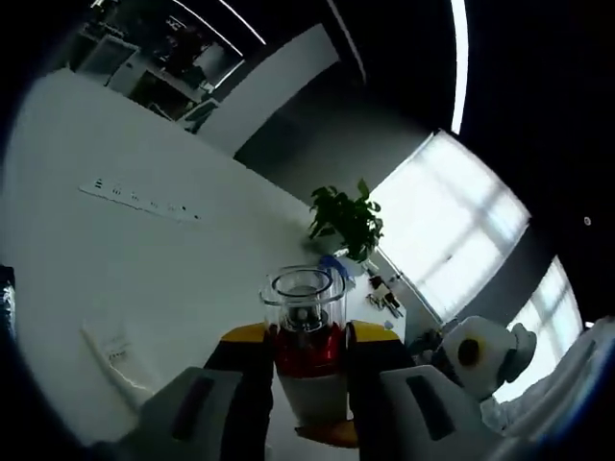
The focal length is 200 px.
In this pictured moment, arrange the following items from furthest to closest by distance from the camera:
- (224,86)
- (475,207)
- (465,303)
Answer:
(224,86), (475,207), (465,303)

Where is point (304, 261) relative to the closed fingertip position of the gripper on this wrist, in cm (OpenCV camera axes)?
(-2.1, 5.7, 55.6)

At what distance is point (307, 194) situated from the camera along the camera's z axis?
278.1cm

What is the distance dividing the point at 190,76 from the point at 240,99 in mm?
1353

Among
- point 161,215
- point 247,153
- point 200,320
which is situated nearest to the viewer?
point 200,320

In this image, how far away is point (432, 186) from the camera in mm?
2165

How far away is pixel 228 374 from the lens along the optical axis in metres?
0.059

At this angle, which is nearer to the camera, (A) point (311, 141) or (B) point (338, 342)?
(B) point (338, 342)

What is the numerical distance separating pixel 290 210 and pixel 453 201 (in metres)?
2.073

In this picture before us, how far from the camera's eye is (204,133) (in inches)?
87.94

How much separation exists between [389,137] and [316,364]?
2928 mm

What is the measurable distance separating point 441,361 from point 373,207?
89.2cm

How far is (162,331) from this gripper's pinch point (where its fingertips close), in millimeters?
186

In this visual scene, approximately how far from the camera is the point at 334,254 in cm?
86.6

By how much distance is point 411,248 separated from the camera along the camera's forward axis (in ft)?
7.136

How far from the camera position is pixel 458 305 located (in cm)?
176.6

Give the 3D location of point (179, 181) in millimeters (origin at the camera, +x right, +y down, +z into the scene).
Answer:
(-324, -118, 414)

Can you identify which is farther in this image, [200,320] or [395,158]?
[395,158]

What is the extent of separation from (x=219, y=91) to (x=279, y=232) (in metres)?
2.707

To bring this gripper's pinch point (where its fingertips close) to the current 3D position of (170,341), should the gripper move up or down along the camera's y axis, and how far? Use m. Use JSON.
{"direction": "down", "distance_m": 0.077}

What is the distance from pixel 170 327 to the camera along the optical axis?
0.591ft

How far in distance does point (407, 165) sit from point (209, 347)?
8.993ft

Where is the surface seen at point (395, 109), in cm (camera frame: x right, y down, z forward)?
(126.7, -180.6, 249.1)

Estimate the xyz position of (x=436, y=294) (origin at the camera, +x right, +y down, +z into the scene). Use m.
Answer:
(1.440, 0.740, 1.933)

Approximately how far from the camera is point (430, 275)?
6.621 feet

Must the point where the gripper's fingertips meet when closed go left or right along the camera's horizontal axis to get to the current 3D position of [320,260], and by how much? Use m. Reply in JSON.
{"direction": "right", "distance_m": 0.038}

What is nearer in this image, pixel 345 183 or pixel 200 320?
pixel 200 320
